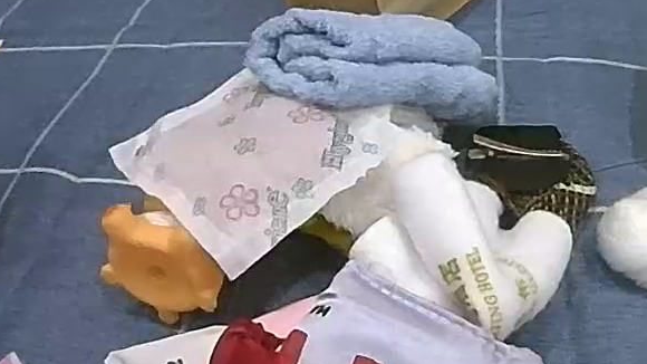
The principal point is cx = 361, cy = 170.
Relative to the camera, where is the orange rubber toy? Axes are x forward, y left, z up; units are m.
=> 0.244, 0.076, -0.030
